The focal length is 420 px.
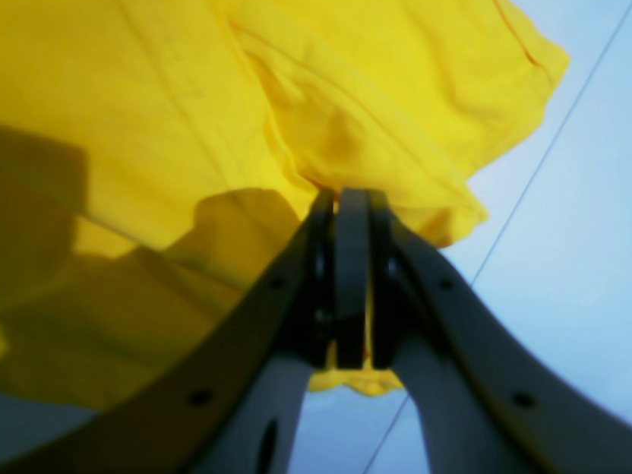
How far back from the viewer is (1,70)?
0.117 meters

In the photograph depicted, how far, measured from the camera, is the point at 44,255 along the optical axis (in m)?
0.138

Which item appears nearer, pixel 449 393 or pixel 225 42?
pixel 449 393

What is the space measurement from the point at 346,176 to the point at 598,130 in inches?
6.51

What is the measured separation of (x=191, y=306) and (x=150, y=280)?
0.054ft

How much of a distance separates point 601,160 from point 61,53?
0.819ft

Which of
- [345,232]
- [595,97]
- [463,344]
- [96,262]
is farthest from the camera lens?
[595,97]

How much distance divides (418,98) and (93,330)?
145mm

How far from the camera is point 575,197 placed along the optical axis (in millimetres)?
222

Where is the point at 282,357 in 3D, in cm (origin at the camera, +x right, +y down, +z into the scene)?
(-0.6, 2.1, 7.4)

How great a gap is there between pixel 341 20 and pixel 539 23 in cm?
10.2

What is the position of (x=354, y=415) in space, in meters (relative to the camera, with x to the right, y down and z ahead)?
(0.020, 0.093, 0.213)

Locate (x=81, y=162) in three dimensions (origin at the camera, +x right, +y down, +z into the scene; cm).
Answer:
(-6.7, -2.1, 12.8)

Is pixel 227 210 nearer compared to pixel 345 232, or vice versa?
pixel 345 232

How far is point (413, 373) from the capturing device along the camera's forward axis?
8.5cm

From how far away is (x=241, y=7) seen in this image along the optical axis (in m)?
0.125

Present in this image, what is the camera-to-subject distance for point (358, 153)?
0.438 ft

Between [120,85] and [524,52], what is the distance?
15.8 cm

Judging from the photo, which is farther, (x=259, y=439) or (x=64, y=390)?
(x=64, y=390)

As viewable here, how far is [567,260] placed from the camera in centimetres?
23.5

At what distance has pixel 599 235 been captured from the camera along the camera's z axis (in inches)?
9.40

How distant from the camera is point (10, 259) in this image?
0.445ft

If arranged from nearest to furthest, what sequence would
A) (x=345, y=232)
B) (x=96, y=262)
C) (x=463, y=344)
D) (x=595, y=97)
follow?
1. (x=463, y=344)
2. (x=345, y=232)
3. (x=96, y=262)
4. (x=595, y=97)
